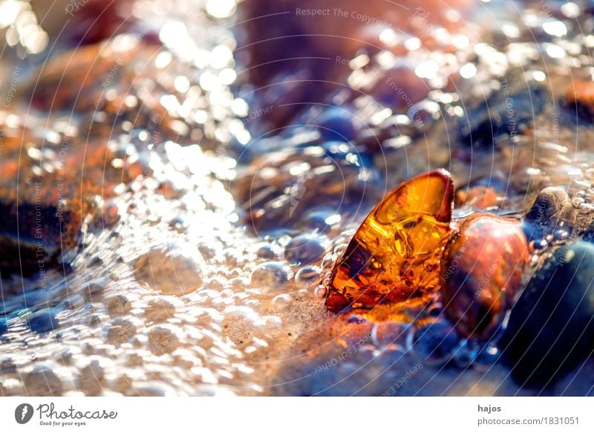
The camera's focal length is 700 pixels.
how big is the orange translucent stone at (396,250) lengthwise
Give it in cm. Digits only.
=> 2.4
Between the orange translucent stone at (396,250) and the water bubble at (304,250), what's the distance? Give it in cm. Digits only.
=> 1.5
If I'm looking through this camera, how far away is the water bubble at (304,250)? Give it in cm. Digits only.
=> 10.8
